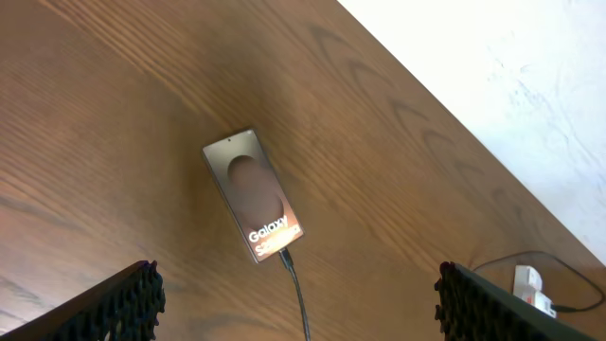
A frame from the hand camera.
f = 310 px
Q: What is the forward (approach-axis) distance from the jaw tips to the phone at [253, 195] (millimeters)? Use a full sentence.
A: The gripper's remaining advance to be level with the phone at [253, 195] is 272 mm.
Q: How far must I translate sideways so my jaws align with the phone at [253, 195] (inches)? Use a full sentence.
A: Lining my fingers up with the phone at [253, 195] takes a sideways move of 3 in to the left.
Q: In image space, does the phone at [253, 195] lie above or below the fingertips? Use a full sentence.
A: The phone at [253, 195] appears above the fingertips in the picture.
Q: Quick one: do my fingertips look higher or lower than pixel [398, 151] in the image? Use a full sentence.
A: The fingertips are lower in the image.
